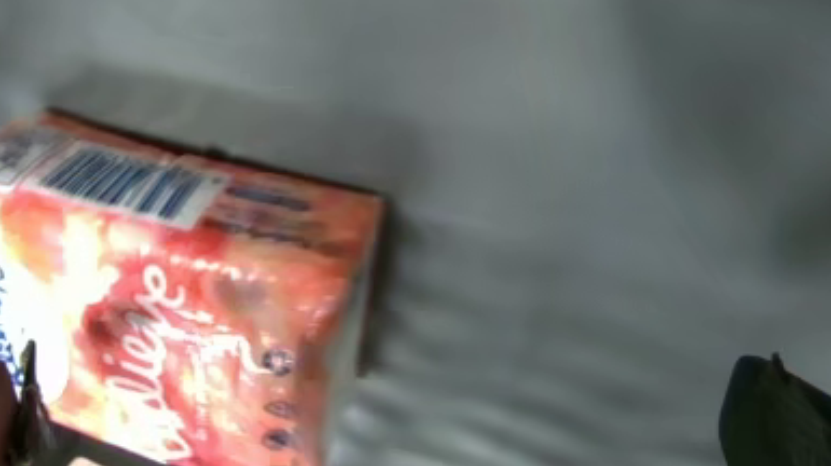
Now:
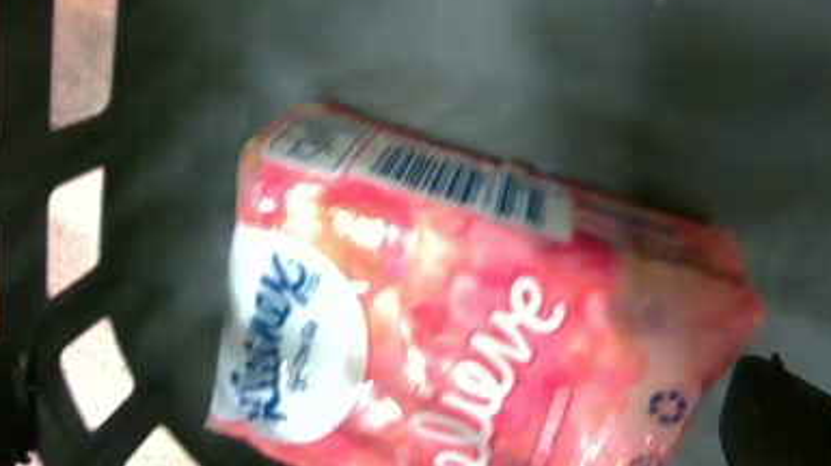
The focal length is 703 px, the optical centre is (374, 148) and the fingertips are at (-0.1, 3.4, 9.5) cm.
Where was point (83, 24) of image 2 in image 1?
out of view
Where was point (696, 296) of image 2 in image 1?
[286, 269]
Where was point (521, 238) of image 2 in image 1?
[148, 231]
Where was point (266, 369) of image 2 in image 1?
[1, 349]
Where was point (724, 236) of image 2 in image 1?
[370, 204]
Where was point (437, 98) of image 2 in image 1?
[138, 100]
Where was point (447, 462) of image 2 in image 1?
[143, 413]
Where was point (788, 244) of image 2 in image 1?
[447, 203]
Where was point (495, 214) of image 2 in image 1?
[134, 211]
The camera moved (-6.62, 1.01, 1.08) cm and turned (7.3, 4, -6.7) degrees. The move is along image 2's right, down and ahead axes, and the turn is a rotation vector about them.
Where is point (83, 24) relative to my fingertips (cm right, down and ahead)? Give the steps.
In image 1: out of view, so can't triangulate
Depth by eye ~ 10.3 cm
Right of the camera = (x - centre x) * depth / focal length = (83 - 374) * 10.3 / 703 = -4.3 cm
Down from the camera = (y - centre y) * depth / focal length = (24 - 148) * 10.3 / 703 = -1.8 cm
Offset = (right, down, depth) - fingertips = (-4.3, -1.8, 10.3) - (-0.1, 3.4, 9.5) = (-4.2, -5.2, 0.8) cm
Between the fingers? no
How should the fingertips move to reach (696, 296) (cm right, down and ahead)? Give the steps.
In image 1: (286, 269)
Lens distortion: small
Corrected for the turn = (286, 269) rotated by (-7.3, -4, 6.7) degrees = (213, 351)
Disparity in x = 213 - 696 = -483 px
Pixels from centre = 213 - 374 = -161 px
Depth = (focal length * move right - pixels from centre * move ahead) / disparity = (703 * (-6.62) - (-161) * 1.08) / (-483) = (-4653.86 - (-173.88)) / (-483) = -4479.98 / (-483) = 9.3 cm
Right of the camera = (x - centre x) * depth / focal length = (696 - 374) * 9.3 / 703 = 4.3 cm
Down from the camera = (y - centre y) * depth / focal length = (296 - 148) * 9.3 / 703 = 2.0 cm
Offset = (right, down, depth) - fingertips = (4.3, 2.0, 9.3) - (-0.1, 3.4, 9.5) = (4.4, -1.4, -0.2) cm
Between the fingers? maybe
